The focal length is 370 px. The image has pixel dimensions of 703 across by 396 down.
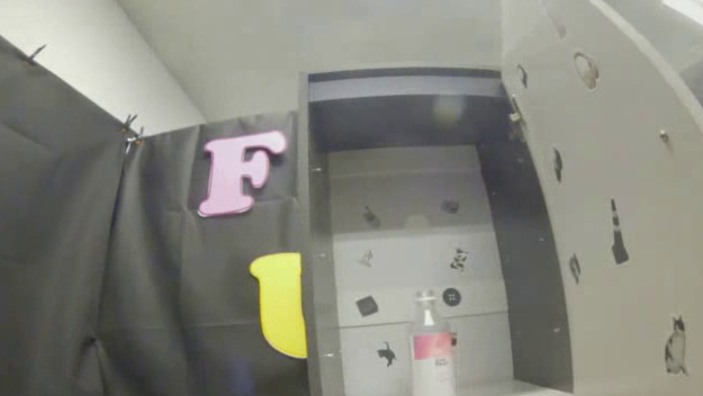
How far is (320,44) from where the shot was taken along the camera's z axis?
2440 mm

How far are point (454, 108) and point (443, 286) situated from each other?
0.420 meters

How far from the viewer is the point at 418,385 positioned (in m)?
0.418

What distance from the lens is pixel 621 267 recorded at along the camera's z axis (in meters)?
0.302

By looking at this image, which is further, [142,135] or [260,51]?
[260,51]

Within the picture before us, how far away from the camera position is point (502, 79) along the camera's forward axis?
63.7 centimetres

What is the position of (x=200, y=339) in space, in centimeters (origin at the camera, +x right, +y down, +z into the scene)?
(-41.6, 40.9, 84.0)

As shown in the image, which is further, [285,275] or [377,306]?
[285,275]

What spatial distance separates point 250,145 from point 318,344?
38.06 inches

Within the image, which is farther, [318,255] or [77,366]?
[77,366]

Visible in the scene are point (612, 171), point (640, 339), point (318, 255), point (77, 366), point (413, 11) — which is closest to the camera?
point (640, 339)

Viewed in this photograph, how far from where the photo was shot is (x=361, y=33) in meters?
2.313

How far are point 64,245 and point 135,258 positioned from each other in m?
0.247

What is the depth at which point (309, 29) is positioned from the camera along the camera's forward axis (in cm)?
231.2

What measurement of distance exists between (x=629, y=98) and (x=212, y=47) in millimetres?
2785

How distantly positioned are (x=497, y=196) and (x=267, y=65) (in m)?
2.420

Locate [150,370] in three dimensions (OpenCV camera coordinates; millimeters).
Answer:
(-586, 510, 790)

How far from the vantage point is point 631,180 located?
289 mm

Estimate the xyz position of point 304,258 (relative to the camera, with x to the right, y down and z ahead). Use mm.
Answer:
(-61, 87, 456)

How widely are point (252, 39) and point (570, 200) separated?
102.27 inches

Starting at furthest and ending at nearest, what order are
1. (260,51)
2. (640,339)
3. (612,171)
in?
(260,51), (612,171), (640,339)

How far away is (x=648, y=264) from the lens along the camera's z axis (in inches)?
10.10

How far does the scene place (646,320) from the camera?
0.245 metres
